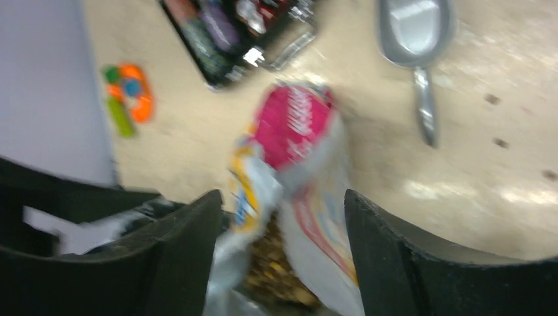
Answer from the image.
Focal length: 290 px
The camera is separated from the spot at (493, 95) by 325 millimeters.
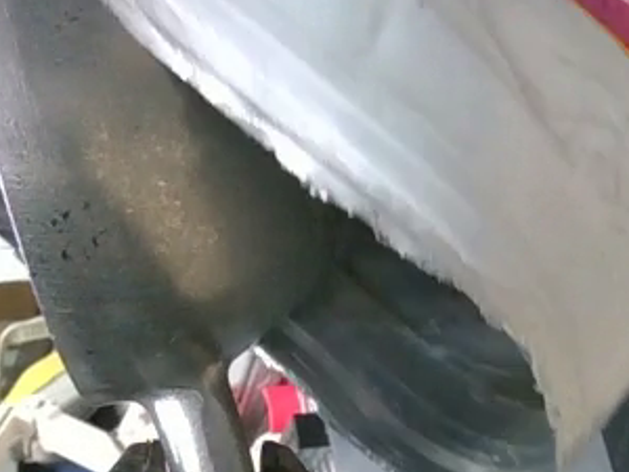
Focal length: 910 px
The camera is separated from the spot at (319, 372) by 123 millimeters.
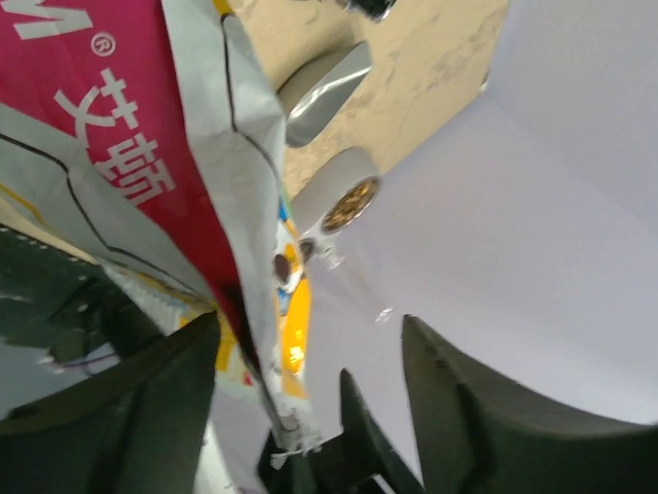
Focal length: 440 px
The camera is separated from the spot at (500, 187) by 890 millimeters.
